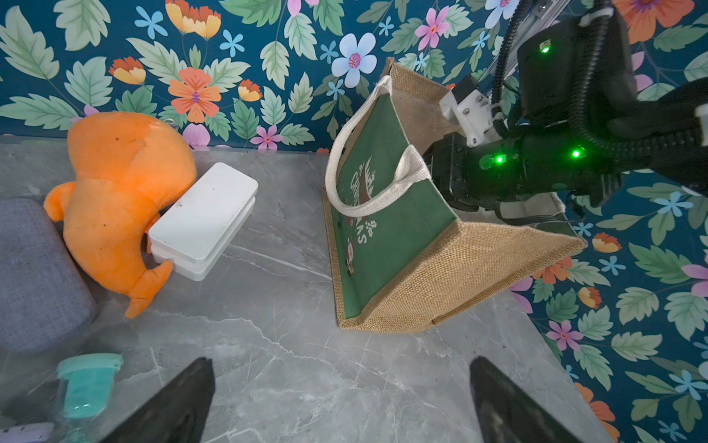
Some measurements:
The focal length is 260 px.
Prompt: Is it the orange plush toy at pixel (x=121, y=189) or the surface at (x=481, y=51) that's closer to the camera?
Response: the orange plush toy at pixel (x=121, y=189)

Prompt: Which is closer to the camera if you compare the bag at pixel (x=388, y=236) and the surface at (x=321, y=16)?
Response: the bag at pixel (x=388, y=236)

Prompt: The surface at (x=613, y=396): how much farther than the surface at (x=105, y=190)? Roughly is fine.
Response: 26 cm

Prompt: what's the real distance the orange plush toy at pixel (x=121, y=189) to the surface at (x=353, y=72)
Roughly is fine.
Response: 38 cm

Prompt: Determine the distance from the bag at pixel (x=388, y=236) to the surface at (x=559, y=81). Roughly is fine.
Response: 18 cm

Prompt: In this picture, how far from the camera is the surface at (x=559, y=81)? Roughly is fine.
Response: 21 cm

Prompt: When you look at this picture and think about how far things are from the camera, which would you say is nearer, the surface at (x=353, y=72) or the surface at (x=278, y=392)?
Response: the surface at (x=278, y=392)

